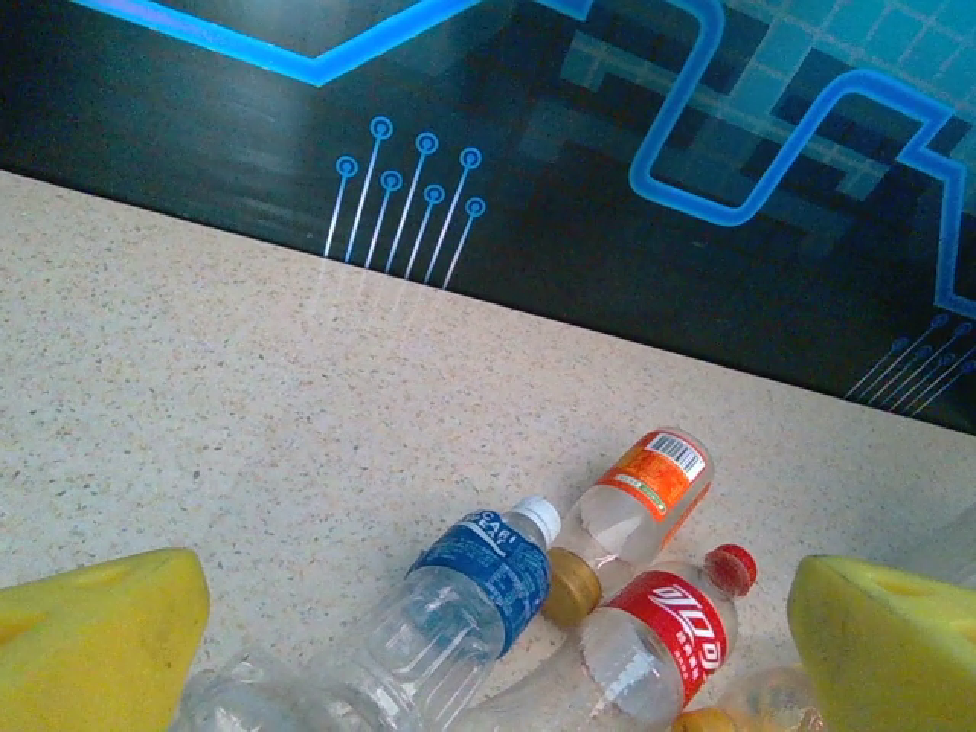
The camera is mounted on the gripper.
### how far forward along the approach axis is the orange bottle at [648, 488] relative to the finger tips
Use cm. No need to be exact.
About 22 centimeters.

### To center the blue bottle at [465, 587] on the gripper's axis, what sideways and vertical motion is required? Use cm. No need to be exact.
1 centimeter left / 14 centimeters down.

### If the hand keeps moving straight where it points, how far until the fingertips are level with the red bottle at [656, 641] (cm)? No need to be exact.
About 13 centimeters.

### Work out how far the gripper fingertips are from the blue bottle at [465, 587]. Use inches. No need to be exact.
About 7 inches.

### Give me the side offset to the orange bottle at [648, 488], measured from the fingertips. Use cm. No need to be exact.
9 centimeters right.

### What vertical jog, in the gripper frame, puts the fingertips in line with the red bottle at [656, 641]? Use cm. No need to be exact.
You'd move 18 centimeters down.

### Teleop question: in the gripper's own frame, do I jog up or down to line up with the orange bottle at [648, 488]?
Down.

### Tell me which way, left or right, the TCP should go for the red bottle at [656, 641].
Right.

